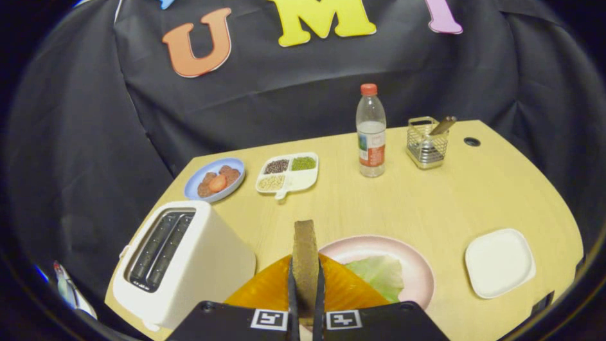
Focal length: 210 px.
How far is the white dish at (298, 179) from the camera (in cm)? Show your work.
Physical span ≈ 16.3 cm
Edge pixels: (255, 181), (317, 172)
Span in the image = √((317 - 255)² + (181 - 172)²) = 63 px
Depth = focal length × physical span / span in the image = 210 × 16.3 / 63 = 54.3 cm
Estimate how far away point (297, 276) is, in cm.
10.3
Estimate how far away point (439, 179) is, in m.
0.43
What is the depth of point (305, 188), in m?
0.47
